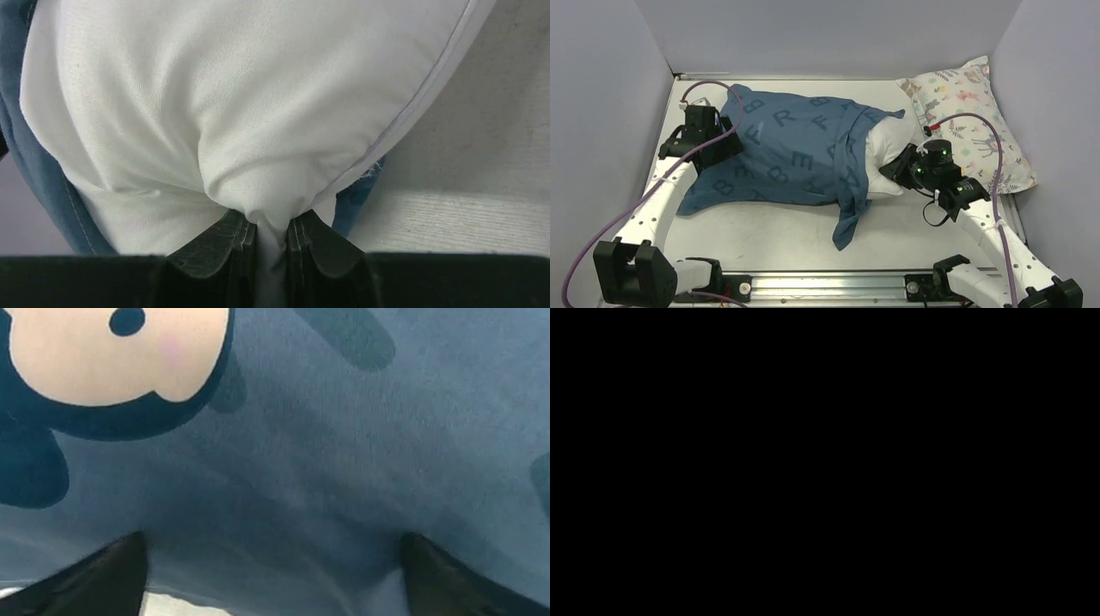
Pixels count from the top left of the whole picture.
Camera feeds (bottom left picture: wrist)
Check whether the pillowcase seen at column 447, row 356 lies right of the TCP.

yes

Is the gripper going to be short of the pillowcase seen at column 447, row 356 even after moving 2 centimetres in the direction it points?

yes

